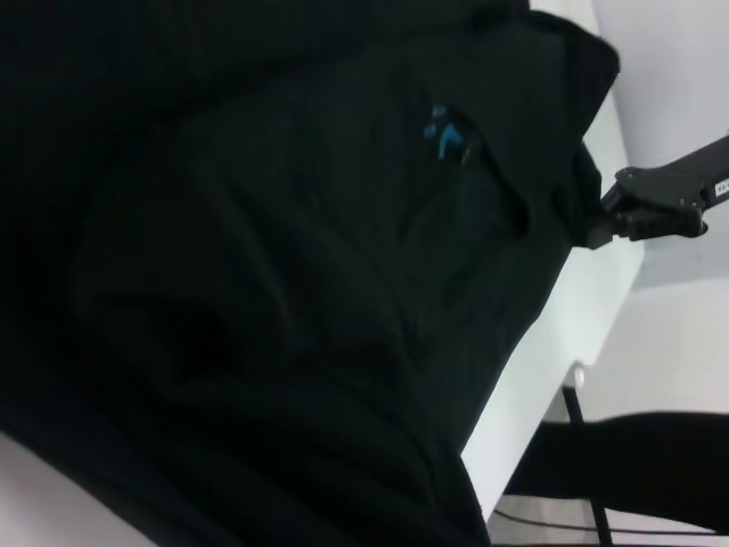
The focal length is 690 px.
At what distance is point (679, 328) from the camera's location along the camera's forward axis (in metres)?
0.820

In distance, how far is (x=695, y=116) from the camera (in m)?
0.827

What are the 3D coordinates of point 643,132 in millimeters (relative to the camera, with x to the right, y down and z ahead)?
(349, -177, 856)

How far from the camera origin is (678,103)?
830 millimetres

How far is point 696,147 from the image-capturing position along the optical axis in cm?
83.2

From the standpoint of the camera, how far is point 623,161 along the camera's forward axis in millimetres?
829

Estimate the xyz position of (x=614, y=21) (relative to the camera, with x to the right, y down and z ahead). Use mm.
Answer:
(306, -305, 832)

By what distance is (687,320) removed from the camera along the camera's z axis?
817mm

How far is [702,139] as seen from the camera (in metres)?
0.831

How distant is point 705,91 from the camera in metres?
0.815

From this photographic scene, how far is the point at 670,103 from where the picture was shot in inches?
32.83
